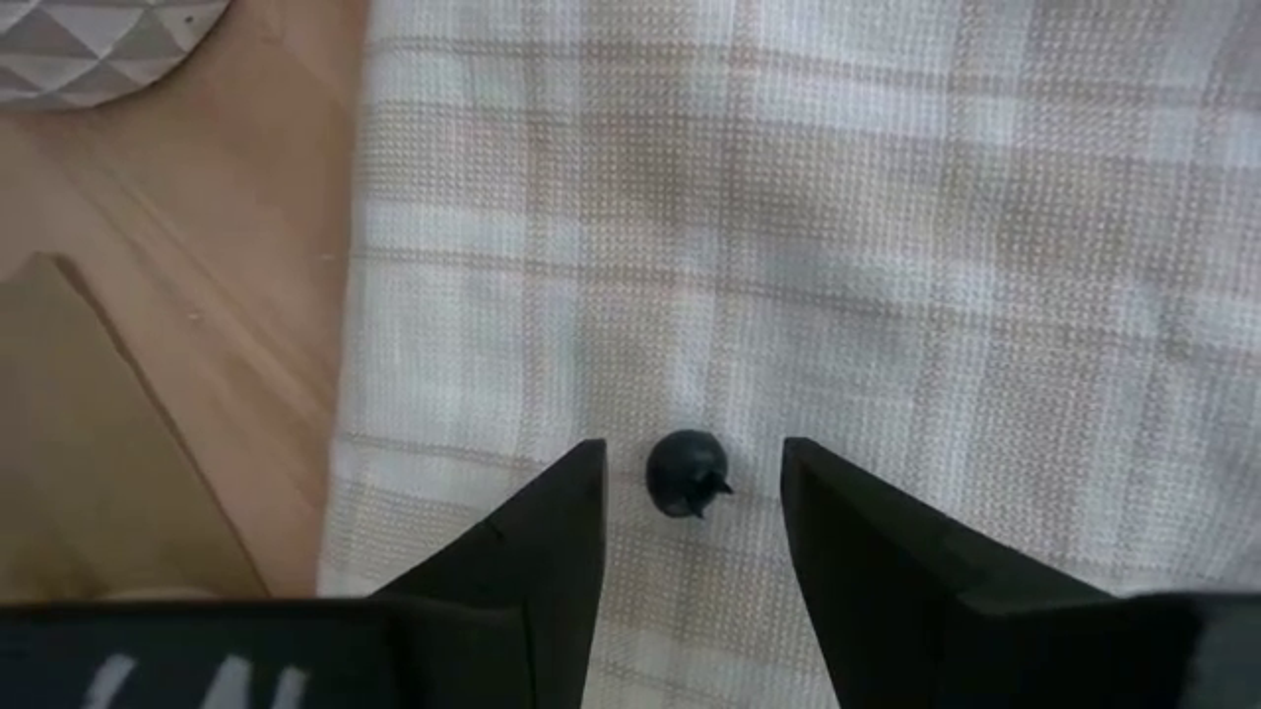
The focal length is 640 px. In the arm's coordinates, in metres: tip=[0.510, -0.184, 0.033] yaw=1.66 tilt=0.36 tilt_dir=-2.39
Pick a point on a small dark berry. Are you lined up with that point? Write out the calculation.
Small dark berry: at (686, 475)
Going straight down, the gripper lands at: (707, 461)
Gap right in the image ≈ -0.003 m
Gap up in the image ≈ -0.003 m
Image right, in the arm's axes = (cos(yaw), sin(yaw)) = (cos(1.66), sin(1.66)) = (-0.089, 0.996)
Image up, in the arm's axes = (-sin(yaw), cos(yaw)) = (-0.996, -0.089)
Move = gap right · image right + gap up · image up = -0.003 · (-0.089, 0.996) + (-0.003) · (-0.996, -0.089) = (0.003, -0.003) m
New position = tip + move = (0.510, -0.184) + (0.003, -0.003) = (0.513, -0.187) m
Distance to move = √(0.003² + (-0.003)²) = 0.004 m
Lined up (within 0.02 m)? 0.004 < 0.02, so yes
